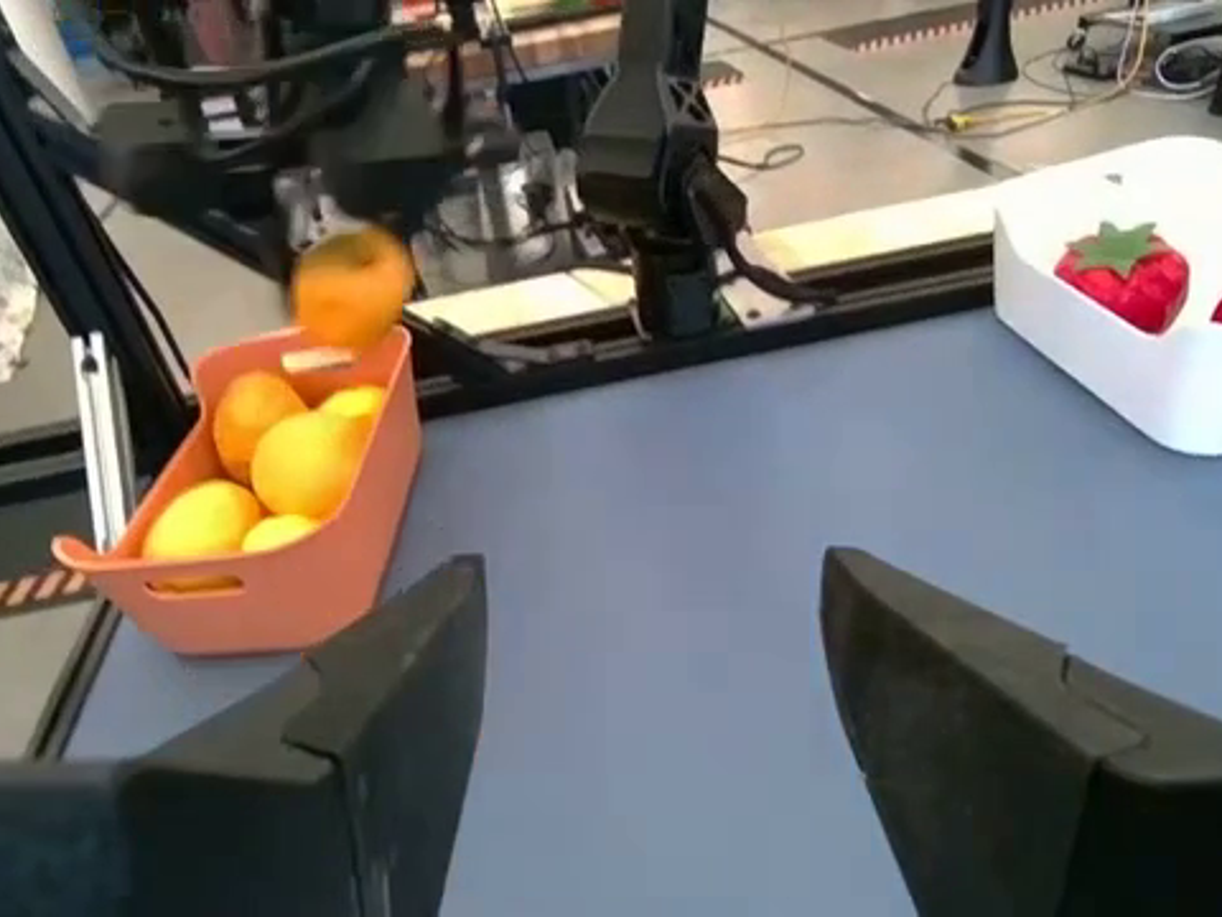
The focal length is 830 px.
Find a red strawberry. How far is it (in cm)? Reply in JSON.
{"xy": [1121, 266], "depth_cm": 44.5}
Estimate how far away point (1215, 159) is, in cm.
49.9
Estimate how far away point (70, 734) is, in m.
0.40
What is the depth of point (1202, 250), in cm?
51.1
